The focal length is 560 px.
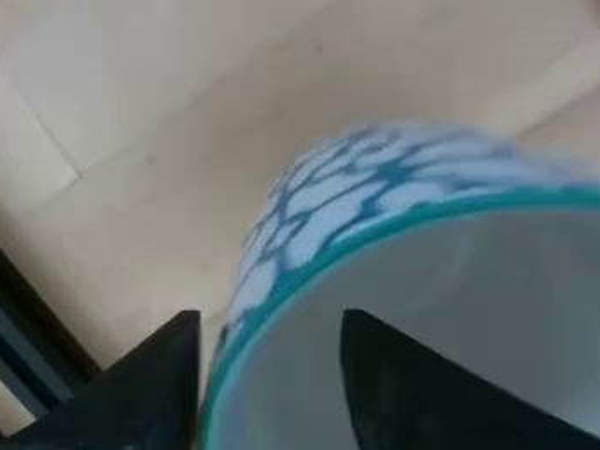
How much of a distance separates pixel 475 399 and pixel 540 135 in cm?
11.5

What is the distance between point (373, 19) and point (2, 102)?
0.350 ft

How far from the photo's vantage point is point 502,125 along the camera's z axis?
0.166 meters

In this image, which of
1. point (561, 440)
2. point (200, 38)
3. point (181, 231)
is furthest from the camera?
point (181, 231)

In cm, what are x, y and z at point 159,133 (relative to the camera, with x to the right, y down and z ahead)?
(-4.1, -2.7, 15.8)

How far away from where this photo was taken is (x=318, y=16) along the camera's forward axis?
0.496ft

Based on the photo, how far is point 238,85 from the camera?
15.6 centimetres

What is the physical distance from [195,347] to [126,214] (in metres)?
0.090

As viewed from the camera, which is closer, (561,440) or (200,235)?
(561,440)

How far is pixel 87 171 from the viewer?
0.161 meters

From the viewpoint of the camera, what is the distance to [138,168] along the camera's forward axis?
0.162 meters

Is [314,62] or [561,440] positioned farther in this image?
[314,62]

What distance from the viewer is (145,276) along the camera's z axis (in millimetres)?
177

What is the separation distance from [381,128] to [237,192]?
0.151ft

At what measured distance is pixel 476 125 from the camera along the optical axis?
165 millimetres

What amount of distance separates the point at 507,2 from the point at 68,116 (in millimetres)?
123

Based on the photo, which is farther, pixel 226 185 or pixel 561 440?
pixel 226 185

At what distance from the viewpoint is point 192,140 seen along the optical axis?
0.525 ft

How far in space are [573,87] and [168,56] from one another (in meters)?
0.111

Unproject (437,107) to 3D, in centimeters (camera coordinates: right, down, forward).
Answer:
(3.7, -3.2, 16.1)

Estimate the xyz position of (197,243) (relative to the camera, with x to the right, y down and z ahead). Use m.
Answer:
(-0.033, 0.006, 0.173)

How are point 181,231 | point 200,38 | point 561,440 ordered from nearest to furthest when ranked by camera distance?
point 561,440, point 200,38, point 181,231

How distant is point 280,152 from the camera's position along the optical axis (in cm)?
16.3
